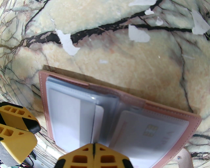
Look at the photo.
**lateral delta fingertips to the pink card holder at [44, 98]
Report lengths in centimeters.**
Left by 5.9 cm.

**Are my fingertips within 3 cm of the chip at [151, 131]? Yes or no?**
No.

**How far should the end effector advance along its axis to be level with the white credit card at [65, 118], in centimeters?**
Roughly 1.7 cm.

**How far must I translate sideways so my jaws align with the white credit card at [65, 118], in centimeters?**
Left by 3.0 cm.

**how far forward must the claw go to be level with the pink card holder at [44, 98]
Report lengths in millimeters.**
Roughly 35 mm.

